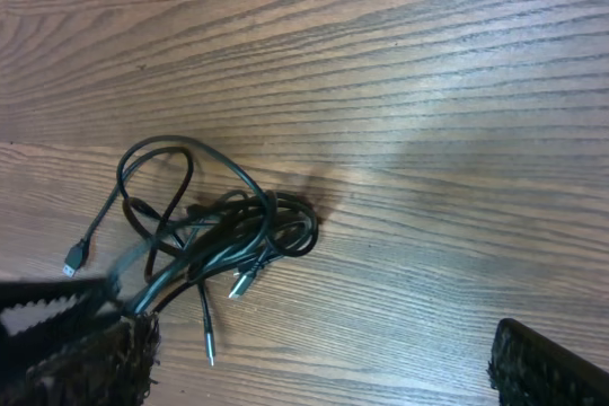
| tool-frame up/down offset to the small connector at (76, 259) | 6 inches down |
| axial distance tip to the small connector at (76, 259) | 10 inches |
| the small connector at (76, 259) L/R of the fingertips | left |
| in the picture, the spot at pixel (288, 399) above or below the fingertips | below |
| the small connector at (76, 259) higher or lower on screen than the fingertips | higher |
